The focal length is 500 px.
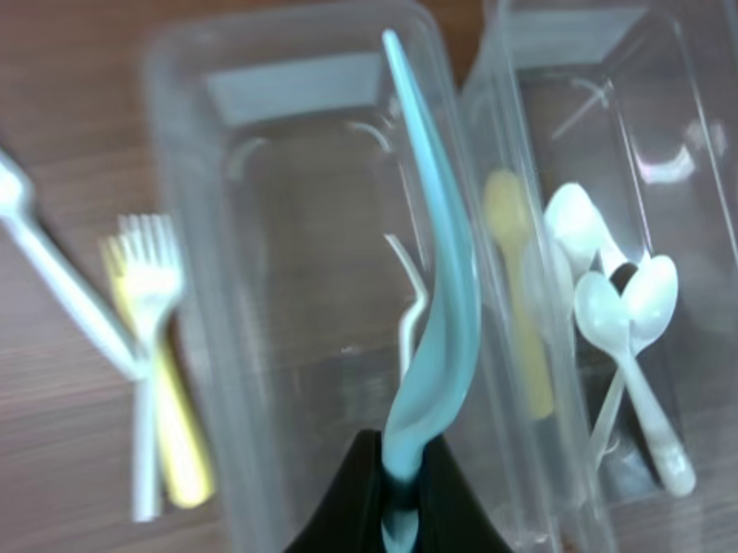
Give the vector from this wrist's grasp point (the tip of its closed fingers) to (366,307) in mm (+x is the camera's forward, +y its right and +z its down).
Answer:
(219, -7, -14)

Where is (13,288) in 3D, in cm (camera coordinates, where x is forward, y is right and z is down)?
(30.3, -20.6, 0.7)

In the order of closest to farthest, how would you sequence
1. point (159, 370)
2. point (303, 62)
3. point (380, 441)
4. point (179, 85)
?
point (380, 441)
point (303, 62)
point (159, 370)
point (179, 85)

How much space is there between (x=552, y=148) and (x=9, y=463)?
38.1 centimetres

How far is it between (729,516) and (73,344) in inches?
16.97

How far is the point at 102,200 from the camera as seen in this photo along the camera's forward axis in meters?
0.31

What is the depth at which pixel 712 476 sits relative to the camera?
316mm

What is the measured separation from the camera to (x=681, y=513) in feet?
1.03

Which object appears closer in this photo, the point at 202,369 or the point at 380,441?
the point at 380,441

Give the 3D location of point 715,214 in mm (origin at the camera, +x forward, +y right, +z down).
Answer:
(336, 246, -44)

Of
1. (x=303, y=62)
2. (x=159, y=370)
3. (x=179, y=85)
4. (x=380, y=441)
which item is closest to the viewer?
(x=380, y=441)

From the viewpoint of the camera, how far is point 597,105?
13.31 inches

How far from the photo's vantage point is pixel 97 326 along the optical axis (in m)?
0.30

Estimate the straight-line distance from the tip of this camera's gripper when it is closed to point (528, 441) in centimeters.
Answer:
24.7

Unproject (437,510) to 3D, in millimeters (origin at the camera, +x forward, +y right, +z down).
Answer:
(63, 9, 30)

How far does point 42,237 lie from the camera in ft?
1.01

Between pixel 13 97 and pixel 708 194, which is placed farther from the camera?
pixel 708 194

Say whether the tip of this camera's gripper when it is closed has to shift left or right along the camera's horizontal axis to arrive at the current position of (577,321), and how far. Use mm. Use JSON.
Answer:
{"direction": "right", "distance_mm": 131}

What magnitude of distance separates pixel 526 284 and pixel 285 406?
17.0cm

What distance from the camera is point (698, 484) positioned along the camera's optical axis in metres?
0.32

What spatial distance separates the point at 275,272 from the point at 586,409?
0.22m

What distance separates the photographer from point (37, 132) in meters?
0.31

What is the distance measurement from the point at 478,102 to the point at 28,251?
0.960ft

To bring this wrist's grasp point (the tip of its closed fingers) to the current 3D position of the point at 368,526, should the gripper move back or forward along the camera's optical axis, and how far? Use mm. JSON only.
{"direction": "back", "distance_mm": 33}

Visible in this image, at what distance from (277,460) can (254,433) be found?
0.068 feet

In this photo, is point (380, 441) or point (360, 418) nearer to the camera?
point (380, 441)

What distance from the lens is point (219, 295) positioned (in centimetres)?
31.0
